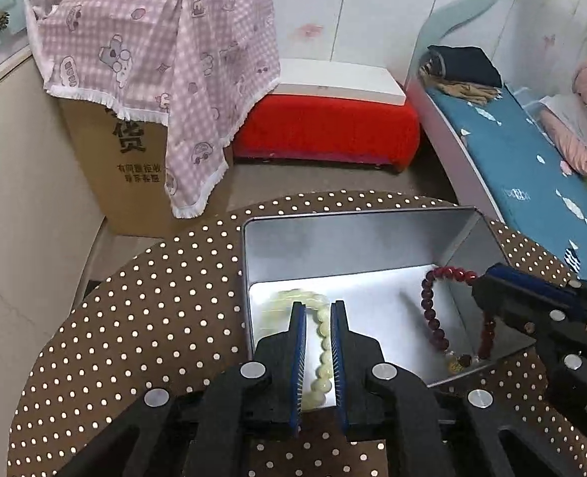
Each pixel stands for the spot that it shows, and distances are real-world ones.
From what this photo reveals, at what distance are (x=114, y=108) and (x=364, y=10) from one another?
3.606 ft

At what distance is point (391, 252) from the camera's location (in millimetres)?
195

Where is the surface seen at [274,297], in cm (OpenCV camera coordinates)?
(-1.3, 3.8, 20.0)

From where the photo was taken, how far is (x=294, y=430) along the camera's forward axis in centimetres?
6.8

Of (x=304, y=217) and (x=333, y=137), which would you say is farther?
(x=333, y=137)

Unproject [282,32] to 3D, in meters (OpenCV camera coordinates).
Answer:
(-0.067, -0.903, 1.161)

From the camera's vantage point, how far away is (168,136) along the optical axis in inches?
23.78

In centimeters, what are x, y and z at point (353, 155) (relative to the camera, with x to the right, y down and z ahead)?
(25.2, -35.5, 129.0)

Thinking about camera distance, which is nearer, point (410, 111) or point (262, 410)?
point (262, 410)

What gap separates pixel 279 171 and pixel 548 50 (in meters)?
1.605

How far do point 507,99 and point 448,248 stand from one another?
4.998 ft

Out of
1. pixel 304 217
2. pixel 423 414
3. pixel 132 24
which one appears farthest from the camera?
pixel 132 24

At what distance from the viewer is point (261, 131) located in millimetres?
1191

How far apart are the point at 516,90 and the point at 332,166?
109.0 centimetres

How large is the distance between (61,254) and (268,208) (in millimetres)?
896

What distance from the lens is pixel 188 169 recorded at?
26.02 inches

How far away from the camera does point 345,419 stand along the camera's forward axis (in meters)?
0.068

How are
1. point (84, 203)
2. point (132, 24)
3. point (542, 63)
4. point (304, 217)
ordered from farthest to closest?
1. point (542, 63)
2. point (84, 203)
3. point (132, 24)
4. point (304, 217)

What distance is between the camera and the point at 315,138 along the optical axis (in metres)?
1.219

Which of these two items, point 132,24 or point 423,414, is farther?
point 132,24

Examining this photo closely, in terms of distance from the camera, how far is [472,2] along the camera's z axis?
0.924 meters

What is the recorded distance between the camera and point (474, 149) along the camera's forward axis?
33.87 inches

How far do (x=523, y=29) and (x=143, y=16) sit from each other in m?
1.638
